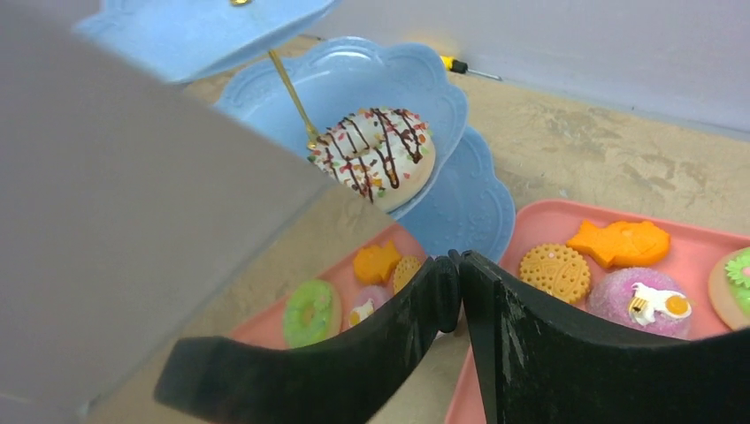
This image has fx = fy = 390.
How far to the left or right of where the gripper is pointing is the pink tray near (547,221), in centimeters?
right by 13.1cm
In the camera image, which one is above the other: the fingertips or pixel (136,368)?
the fingertips
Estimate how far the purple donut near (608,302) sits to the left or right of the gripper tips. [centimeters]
right by 14.0cm
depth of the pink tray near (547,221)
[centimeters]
about 29.8cm
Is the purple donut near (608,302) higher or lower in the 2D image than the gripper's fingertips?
lower
